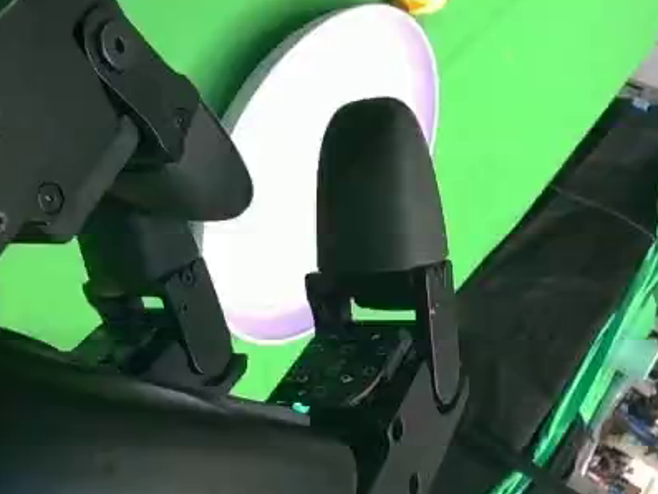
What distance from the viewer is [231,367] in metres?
0.142

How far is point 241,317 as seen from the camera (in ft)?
1.164

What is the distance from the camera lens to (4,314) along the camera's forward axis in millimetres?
273

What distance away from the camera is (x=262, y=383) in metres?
0.432
